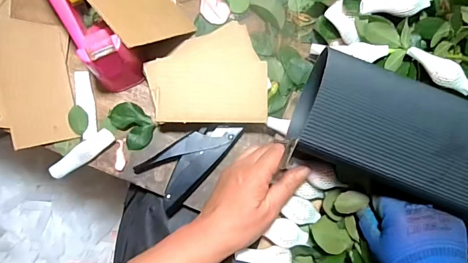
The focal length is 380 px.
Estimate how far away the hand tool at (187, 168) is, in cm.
50.1
